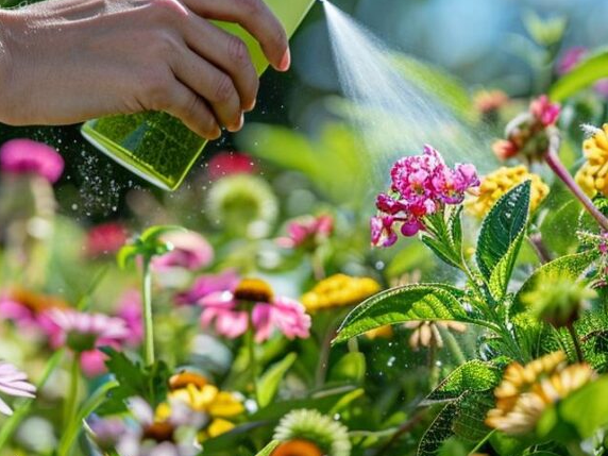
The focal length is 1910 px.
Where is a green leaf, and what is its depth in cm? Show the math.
Position in the image: (406, 308)
Opposite edges: (342, 320), (463, 299)
Size in the image = √((463 - 342)² + (320 - 299)²) = 123 px
Real size ≈ 5.9 cm
Distance from the camera = focal length × real size / size in the image = 1910 × 5.9 / 123 = 91.6 cm
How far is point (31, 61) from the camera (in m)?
1.008
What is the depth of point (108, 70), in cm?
100.5
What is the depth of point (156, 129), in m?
1.069
